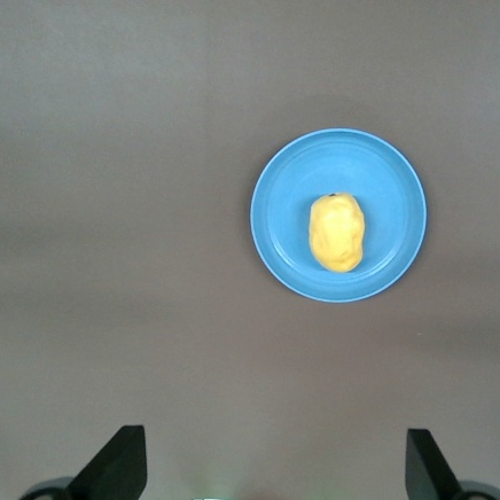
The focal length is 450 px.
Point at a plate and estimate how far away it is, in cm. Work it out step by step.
Pixel: (335, 159)
Edges: (299, 293), (378, 136)
Apparent size = √((378 − 299)² + (293 − 136)²) = 176 px
Real size ≈ 20.1 cm
Distance = focal length × real size ÷ apparent size = 450 × 20.1 ÷ 176 = 51.4 cm
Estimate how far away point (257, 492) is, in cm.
64.4
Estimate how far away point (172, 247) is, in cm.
54.6
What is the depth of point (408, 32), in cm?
46.5
